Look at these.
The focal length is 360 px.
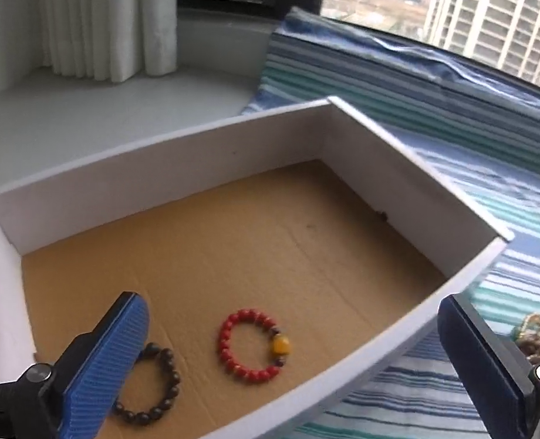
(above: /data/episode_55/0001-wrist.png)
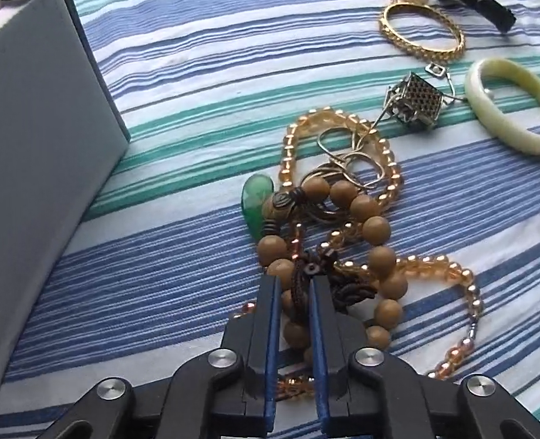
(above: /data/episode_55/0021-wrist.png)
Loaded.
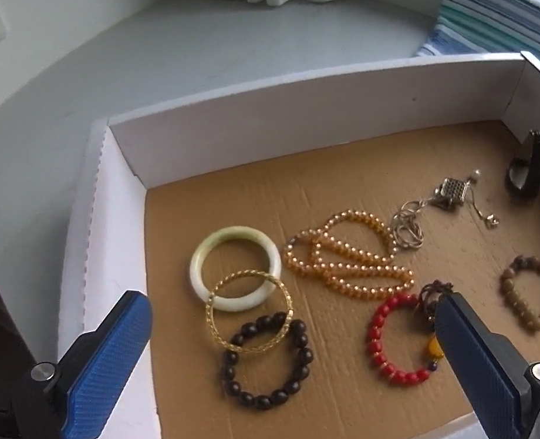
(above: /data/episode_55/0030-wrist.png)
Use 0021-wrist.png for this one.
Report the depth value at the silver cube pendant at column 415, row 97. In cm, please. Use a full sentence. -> In camera coordinates, the silver cube pendant at column 415, row 97 has a depth of 17.3 cm.
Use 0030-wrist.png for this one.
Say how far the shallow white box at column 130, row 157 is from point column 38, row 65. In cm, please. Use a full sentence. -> The estimated distance from point column 38, row 65 to the shallow white box at column 130, row 157 is 48.9 cm.
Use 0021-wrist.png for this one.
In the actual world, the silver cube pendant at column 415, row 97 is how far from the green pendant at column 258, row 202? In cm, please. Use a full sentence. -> The distance of the silver cube pendant at column 415, row 97 from the green pendant at column 258, row 202 is about 10.2 cm.
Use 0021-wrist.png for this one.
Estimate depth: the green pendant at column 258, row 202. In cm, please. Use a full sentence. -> The picture puts the green pendant at column 258, row 202 at a depth of 15.4 cm.
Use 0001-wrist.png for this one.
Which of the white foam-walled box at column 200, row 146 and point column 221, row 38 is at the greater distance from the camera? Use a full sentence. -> Seen from the camera, of the white foam-walled box at column 200, row 146 and point column 221, row 38 the further one is point column 221, row 38.
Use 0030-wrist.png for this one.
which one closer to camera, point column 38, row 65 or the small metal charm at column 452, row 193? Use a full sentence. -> Comparing how far point column 38, row 65 and the small metal charm at column 452, row 193 are from the camera, the nearer is the small metal charm at column 452, row 193.
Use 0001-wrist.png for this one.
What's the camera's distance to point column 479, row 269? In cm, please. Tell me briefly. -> Point column 479, row 269 sits 28.6 cm from the camera.
